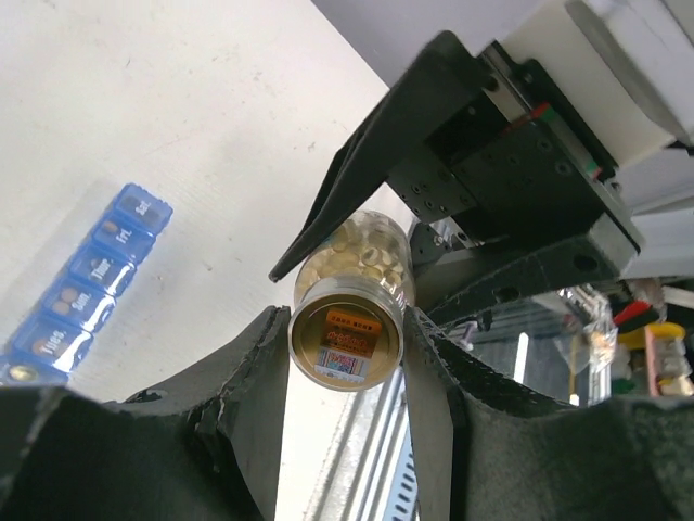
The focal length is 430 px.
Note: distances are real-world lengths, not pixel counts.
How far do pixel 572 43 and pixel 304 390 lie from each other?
123 mm

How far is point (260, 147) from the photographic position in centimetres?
44.0

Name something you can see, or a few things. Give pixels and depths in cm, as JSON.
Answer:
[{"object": "pill organiser", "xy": [92, 271], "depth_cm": 29.2}]

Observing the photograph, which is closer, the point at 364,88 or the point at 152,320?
the point at 152,320

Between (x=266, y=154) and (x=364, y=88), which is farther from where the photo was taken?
(x=364, y=88)

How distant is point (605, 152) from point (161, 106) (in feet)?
1.202

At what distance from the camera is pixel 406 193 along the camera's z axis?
21.4 centimetres

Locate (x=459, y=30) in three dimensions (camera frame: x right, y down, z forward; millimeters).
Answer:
(151, -316, 569)

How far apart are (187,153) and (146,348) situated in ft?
0.582

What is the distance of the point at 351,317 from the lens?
0.458 ft

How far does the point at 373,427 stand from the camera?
0.439m

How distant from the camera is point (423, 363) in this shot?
93 millimetres

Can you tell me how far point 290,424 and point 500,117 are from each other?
5.04 inches

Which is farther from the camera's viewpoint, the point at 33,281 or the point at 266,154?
the point at 266,154

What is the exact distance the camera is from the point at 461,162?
0.169 meters

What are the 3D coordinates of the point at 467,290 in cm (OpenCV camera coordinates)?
(4.9, 1.0, 17.2)

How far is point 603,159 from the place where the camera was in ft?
0.456

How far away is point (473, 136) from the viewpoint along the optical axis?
16.4 cm
